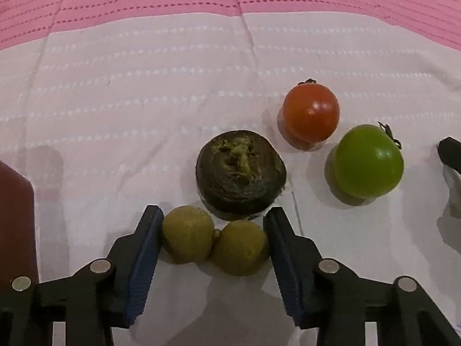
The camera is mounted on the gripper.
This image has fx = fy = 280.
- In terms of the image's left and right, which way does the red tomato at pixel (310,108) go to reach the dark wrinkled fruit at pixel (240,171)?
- Left.
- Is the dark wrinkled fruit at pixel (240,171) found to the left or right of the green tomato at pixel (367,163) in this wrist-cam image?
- Left.
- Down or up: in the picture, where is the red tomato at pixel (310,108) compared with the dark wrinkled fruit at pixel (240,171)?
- Up.
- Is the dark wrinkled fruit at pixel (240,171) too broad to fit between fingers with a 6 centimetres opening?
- Nope.
